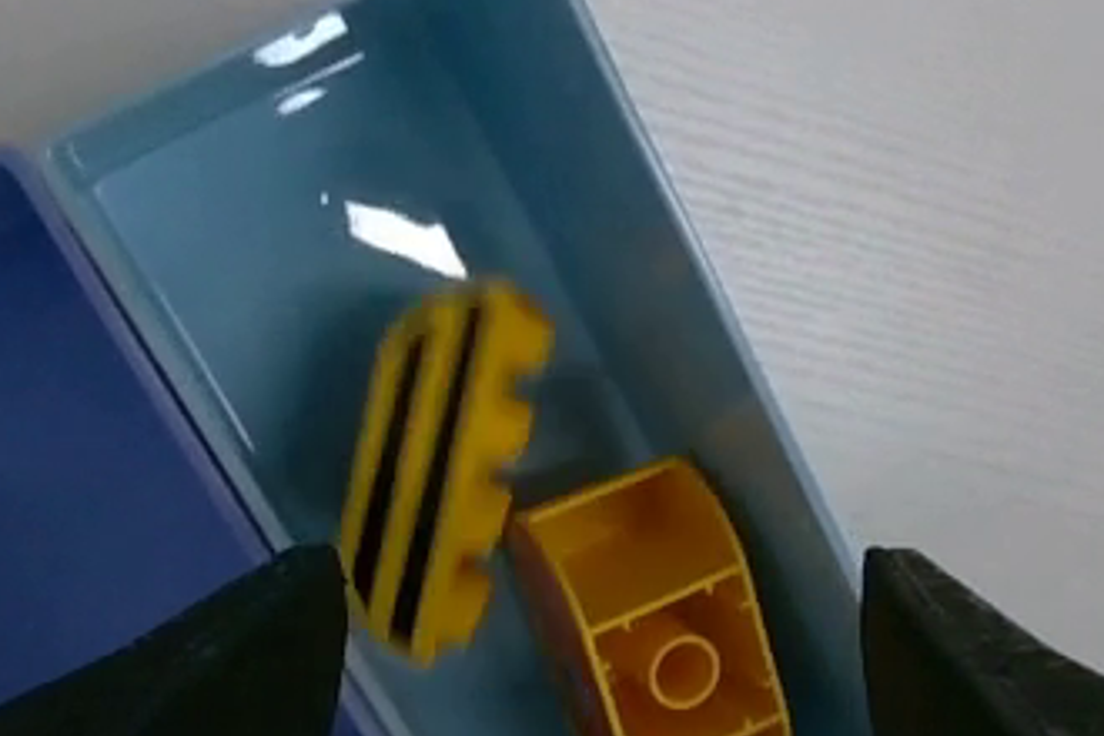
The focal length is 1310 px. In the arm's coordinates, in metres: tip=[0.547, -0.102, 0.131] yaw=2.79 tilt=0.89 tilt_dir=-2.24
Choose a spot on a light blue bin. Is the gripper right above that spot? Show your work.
Light blue bin: pixel (466, 118)
Going straight down, the gripper lands at: (461, 510)
Gap right in the image ≈ 0.010 m
Gap up in the image ≈ 0.069 m
Image right, in the arm's axes = (cos(yaw), sin(yaw)) = (cos(2.79), sin(2.79)) = (-0.939, 0.344)
Image up, in the arm's axes = (-sin(yaw), cos(yaw)) = (-0.344, -0.939)
Move = gap right · image right + gap up · image up = 0.010 · (-0.939, 0.344) + 0.069 · (-0.344, -0.939) = (-0.033, -0.061) m
Goal = tip + move = (0.547, -0.102) + (-0.033, -0.061) = (0.514, -0.163) m
Distance to move = √((-0.033)² + (-0.061)²) = 0.069 m
Lined up (within 0.02 m)? 0.069 ≥ 0.02, so no
